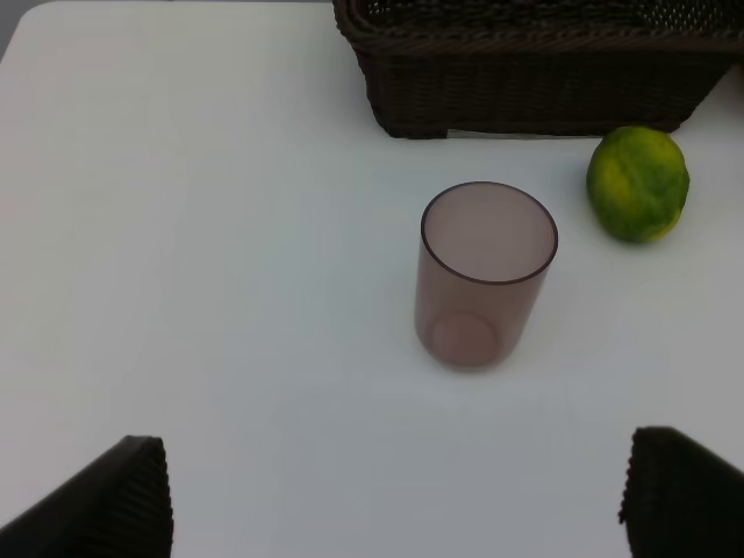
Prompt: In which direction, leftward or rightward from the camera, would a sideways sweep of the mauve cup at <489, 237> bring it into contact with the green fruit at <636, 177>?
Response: Rightward

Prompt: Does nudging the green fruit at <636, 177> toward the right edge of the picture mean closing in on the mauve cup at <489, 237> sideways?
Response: No

